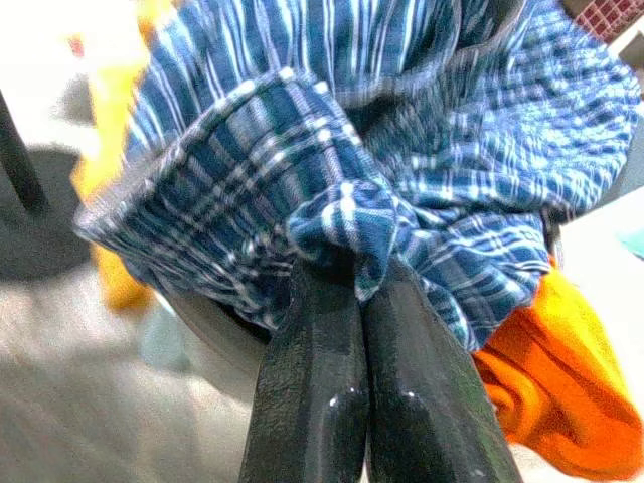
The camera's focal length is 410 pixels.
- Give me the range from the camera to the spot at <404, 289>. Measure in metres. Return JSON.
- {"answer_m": 0.073}
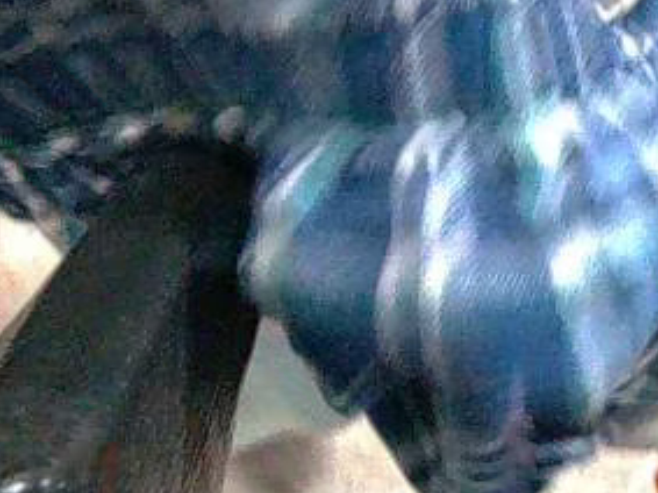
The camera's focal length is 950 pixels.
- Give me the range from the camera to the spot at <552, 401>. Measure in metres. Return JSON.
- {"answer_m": 0.070}
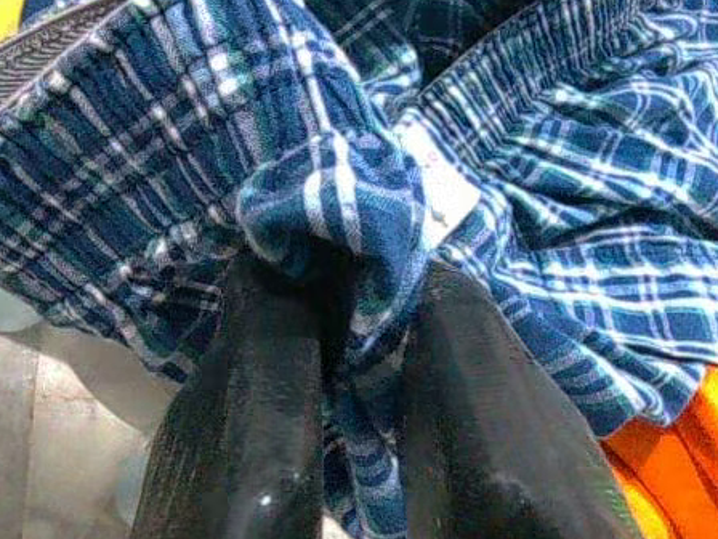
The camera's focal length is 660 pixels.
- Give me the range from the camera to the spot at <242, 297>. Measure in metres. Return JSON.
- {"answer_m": 0.072}
